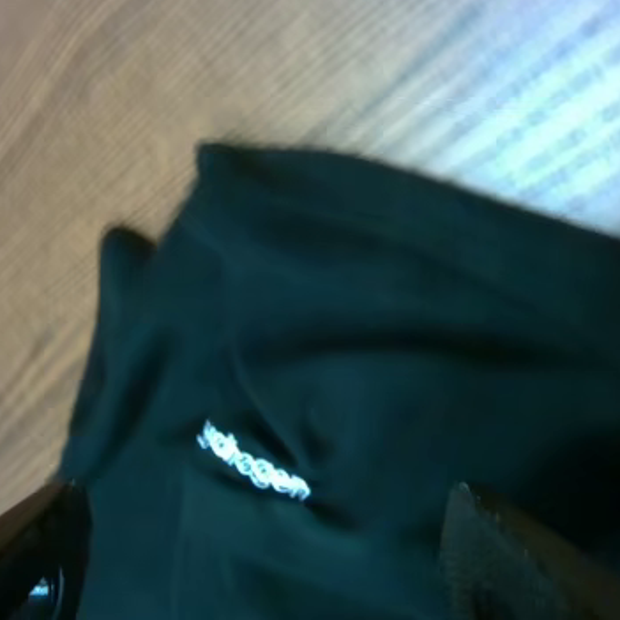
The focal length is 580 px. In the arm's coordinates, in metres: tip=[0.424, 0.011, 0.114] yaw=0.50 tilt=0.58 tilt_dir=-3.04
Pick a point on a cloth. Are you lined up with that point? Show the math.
Cloth: pixel (414, 340)
Spot straight below the gripper: (444, 343)
Offset right in the picture ~ -0.011 m
Offset up in the picture ~ -0.001 m
Picture right, in the arm's axes = (cos(yaw), sin(yaw)) = (cos(0.50), sin(0.50)) = (0.878, 0.479)
Picture up, in the arm's axes = (-sin(yaw), cos(yaw)) = (-0.479, 0.878)
Move = offset right * picture right + offset up * picture up = -0.011 * (0.878, 0.479) + (-0.001) * (-0.479, 0.878) = (-0.009, -0.006) m
Target = tip + move = (0.424, 0.011) + (-0.009, -0.006) = (0.415, 0.005) m
Length of the move = sqrt((-0.009)**2 + (-0.006)**2) = 0.011 m
Lined up (within 0.02 m)? 0.011 < 0.02, so yes
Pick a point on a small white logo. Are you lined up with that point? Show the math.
Small white logo: pixel (272, 477)
Spot straight below the gripper: (444, 343)
Offset right in the picture ~ -0.061 m
Offset up in the picture ~ -0.064 m
Picture right, in the arm's axes = (cos(yaw), sin(yaw)) = (cos(0.50), sin(0.50)) = (0.878, 0.479)
Picture up, in the arm's axes = (-sin(yaw), cos(yaw)) = (-0.479, 0.878)
Move = offset right * picture right + offset up * picture up = -0.061 * (0.878, 0.479) + (-0.064) * (-0.479, 0.878) = (-0.023, -0.085) m
Target = tip + move = (0.424, 0.011) + (-0.023, -0.085) = (0.401, -0.074) m
Length of the move = sqrt((-0.023)**2 + (-0.085)**2) = 0.088 m
Lined up (within 0.02 m)? 0.088 >= 0.02, so no
